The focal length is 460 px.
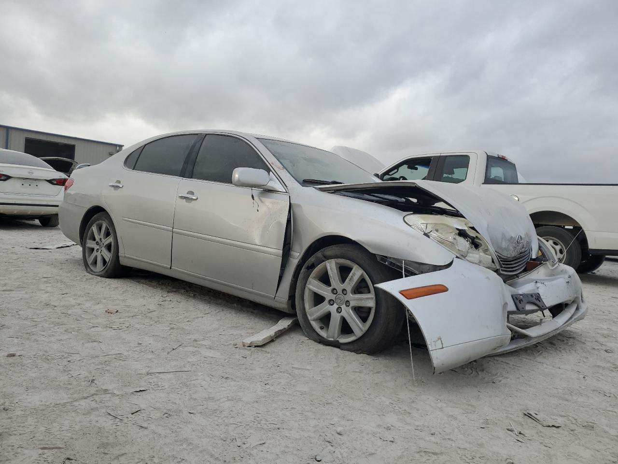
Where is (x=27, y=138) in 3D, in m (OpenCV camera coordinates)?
(-14.52, -4.79, 23.89)

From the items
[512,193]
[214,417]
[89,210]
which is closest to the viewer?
[214,417]

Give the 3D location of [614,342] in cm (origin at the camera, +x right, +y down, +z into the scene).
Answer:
(225, 81, 341)

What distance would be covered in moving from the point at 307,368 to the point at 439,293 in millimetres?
841

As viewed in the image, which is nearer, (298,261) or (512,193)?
(298,261)

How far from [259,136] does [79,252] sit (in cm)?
370

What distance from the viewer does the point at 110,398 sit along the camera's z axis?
209cm

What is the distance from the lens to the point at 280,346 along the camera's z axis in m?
2.92

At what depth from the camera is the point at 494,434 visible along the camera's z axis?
1.97 m

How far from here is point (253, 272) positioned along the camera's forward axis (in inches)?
129

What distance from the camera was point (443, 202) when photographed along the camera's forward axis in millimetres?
3105

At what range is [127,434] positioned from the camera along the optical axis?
5.94 ft

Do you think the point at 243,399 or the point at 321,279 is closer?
the point at 243,399

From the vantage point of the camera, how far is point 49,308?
11.2ft

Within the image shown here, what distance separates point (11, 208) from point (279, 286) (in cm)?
651

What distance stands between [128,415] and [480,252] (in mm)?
2036

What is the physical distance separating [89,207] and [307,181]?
2470mm

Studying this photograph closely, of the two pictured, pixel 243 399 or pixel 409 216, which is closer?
pixel 243 399

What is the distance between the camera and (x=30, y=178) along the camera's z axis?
786 centimetres

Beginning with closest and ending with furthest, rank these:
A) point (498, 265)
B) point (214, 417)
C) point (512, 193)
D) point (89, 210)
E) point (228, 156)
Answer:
point (214, 417)
point (498, 265)
point (228, 156)
point (89, 210)
point (512, 193)

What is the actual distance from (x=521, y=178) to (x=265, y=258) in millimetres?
5685

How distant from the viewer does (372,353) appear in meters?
2.74

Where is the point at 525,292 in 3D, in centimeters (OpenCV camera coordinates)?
(130, 36, 278)
